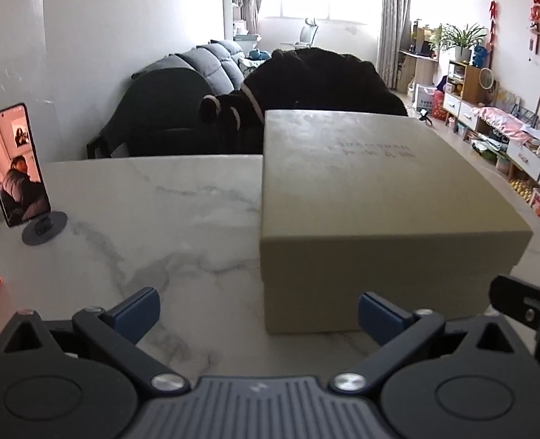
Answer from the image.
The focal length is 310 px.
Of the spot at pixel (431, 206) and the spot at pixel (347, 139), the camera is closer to the spot at pixel (431, 206).
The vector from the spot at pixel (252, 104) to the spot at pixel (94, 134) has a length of 24.1 inches.
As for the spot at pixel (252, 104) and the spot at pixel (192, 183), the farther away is the spot at pixel (252, 104).
